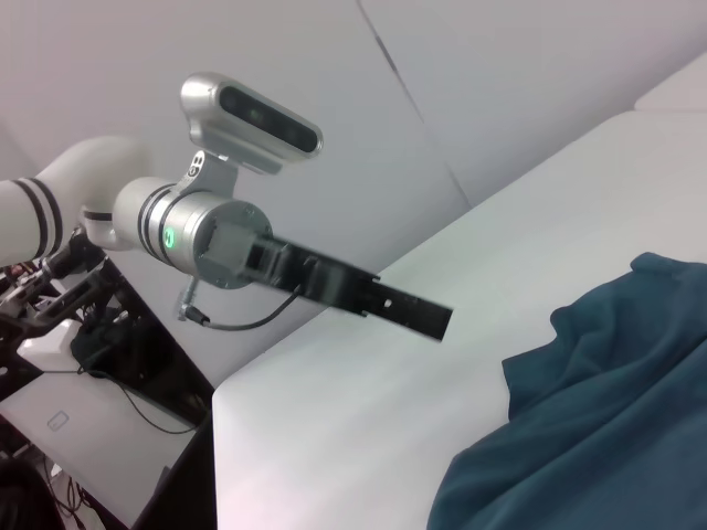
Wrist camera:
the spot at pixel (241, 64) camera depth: 754 millimetres
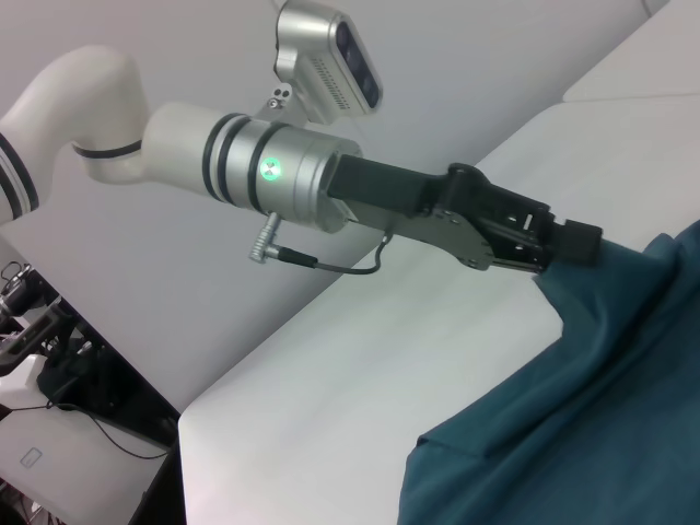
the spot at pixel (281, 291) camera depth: 837 millimetres
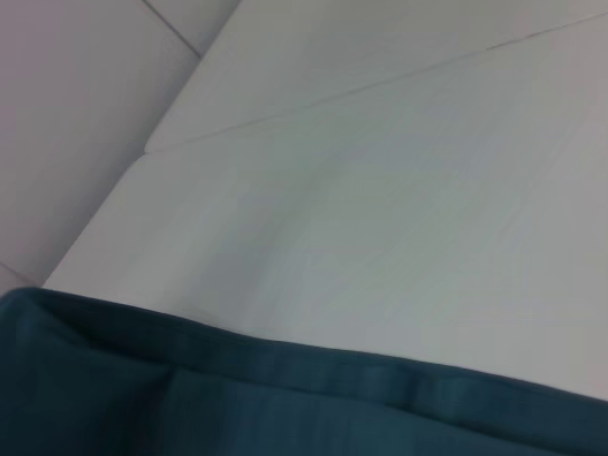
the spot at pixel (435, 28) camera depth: 580 millimetres
